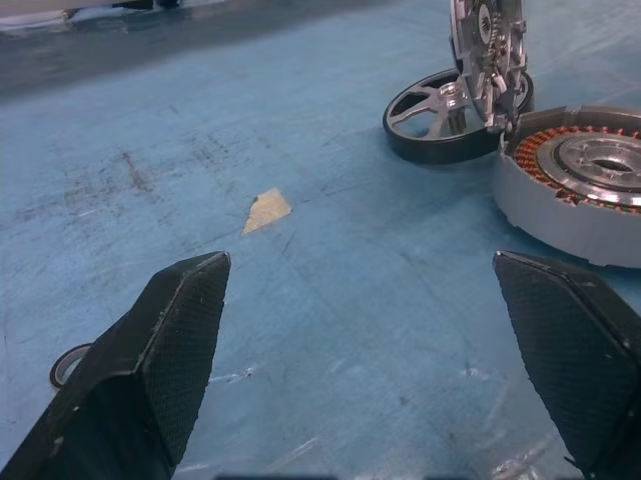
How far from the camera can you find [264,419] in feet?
0.41

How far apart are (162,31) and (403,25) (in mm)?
294

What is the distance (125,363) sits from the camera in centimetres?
6.0

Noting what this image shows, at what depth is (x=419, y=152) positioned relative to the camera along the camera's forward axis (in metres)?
0.22

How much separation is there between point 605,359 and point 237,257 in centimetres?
14.6

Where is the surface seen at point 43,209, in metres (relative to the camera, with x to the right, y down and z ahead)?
(-0.157, -0.019, 0.221)

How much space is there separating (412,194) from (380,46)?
237 millimetres

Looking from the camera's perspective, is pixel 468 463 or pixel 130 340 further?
pixel 468 463

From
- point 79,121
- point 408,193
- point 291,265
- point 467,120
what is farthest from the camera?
point 79,121

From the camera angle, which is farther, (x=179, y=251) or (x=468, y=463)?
(x=179, y=251)

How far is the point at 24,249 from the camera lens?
0.20 metres

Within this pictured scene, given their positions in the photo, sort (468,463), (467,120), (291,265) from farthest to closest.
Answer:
1. (467,120)
2. (291,265)
3. (468,463)

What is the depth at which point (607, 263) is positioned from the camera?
0.497 feet

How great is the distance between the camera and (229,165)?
0.24m

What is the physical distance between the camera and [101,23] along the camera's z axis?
21.42 inches

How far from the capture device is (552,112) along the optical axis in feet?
0.64

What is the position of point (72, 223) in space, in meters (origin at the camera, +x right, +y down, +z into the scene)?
(-0.134, -0.010, 0.212)

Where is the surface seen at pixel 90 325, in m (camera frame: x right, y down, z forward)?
(-0.095, 0.034, 0.161)

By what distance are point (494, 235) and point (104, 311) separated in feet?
0.57

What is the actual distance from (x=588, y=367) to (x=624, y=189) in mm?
120

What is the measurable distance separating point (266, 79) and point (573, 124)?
241mm

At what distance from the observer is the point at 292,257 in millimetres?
179
